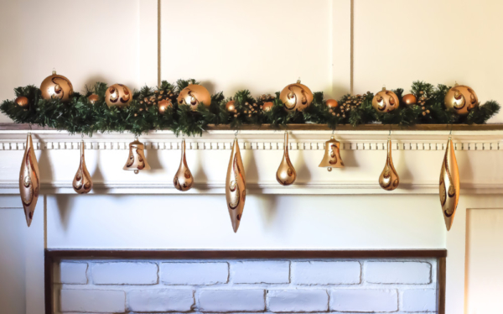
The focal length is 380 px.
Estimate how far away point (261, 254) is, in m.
1.099
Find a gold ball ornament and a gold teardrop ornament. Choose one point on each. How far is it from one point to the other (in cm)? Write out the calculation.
Gold ball ornament: at (461, 99), depth ~ 99.2 cm
Gold teardrop ornament: at (29, 180), depth ~ 100.8 cm
Difference in the image plane ~ 116.3 cm
Depth difference = 100.8 - 99.2 = 1.6 cm
Straight-line distance = sqrt(difference in the image plane**2 + depth difference**2) = sqrt(116.3**2 + 1.6**2) = 116.3 cm
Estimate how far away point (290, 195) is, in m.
1.103
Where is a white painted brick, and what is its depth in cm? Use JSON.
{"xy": [325, 273], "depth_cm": 112.0}
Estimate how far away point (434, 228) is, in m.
1.104
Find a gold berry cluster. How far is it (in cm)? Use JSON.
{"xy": [348, 105], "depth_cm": 101.7}
